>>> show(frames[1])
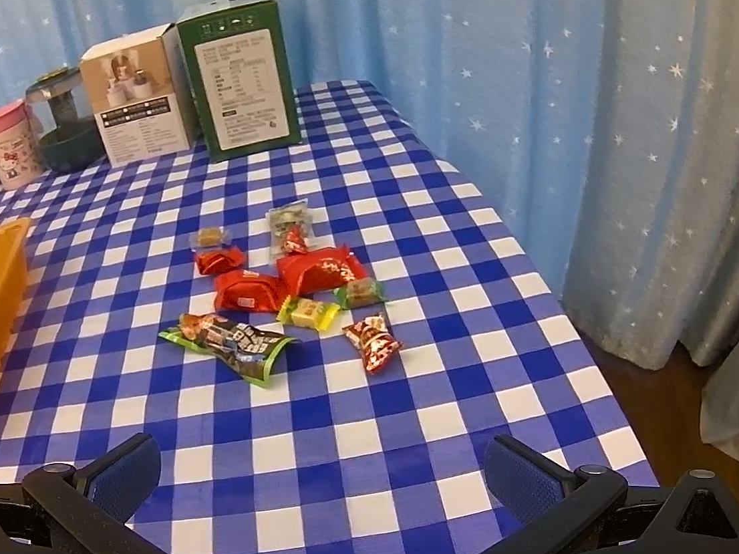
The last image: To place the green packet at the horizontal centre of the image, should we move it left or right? right
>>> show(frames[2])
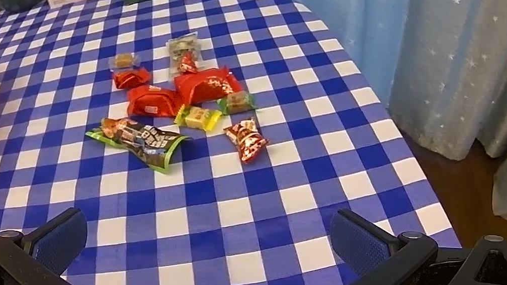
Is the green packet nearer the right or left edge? left
